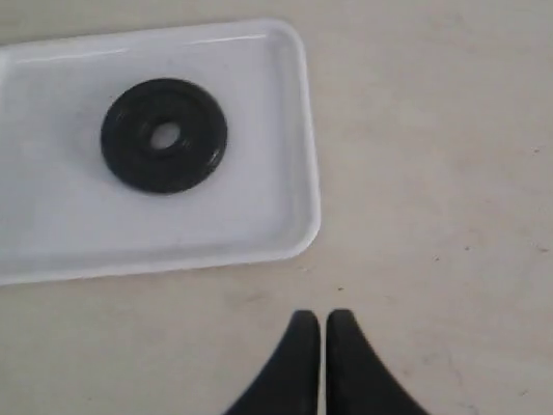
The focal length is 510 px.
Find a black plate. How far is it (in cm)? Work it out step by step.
Location: (164, 136)
Opposite edges: (101, 131), (225, 140)
Size in the image = √((225 − 101)² + (140 − 131)²) = 124 px
Real size ≈ 9.1 cm
Depth = focal length × real size / size in the image = 510 × 9.1 / 124 = 37.4 cm
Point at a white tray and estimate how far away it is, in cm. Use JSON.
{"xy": [292, 220], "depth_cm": 36.1}
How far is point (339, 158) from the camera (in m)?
0.374
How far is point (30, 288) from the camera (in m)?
0.359
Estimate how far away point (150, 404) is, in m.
0.332
